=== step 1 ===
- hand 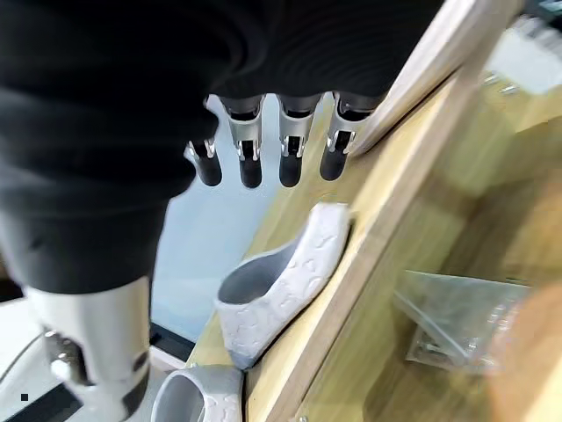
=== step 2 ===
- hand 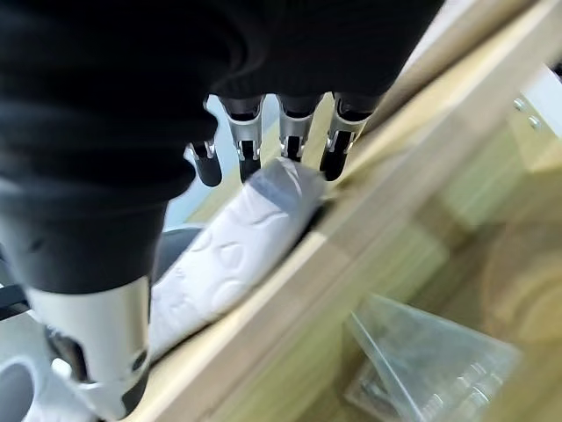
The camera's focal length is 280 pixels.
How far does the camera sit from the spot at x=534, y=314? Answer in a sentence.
Relative to the camera, the spot at x=534, y=314 sits at a depth of 22.8 cm.
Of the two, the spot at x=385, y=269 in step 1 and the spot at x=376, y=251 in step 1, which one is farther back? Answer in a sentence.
For the spot at x=385, y=269 in step 1 versus the spot at x=376, y=251 in step 1, the deeper object is the spot at x=385, y=269 in step 1.
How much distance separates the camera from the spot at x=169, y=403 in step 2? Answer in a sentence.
The spot at x=169, y=403 in step 2 is at a depth of 11.0 cm.
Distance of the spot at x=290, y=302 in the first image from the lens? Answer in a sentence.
The spot at x=290, y=302 in the first image lies at roughly 20.7 cm from the camera.
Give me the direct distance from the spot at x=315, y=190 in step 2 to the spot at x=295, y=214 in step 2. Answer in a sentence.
The real-world distance between the spot at x=315, y=190 in step 2 and the spot at x=295, y=214 in step 2 is approximately 1.7 cm.
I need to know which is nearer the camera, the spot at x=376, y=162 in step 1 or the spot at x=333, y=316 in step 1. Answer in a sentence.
Depth-wise, of the spot at x=376, y=162 in step 1 and the spot at x=333, y=316 in step 1, the nearer is the spot at x=333, y=316 in step 1.
